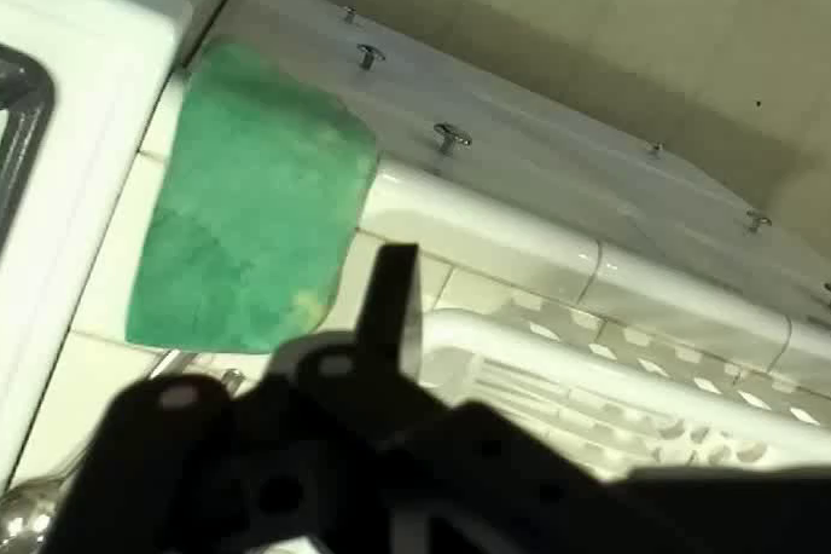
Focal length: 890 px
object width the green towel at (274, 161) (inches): 4.2
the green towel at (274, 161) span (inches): 6.4
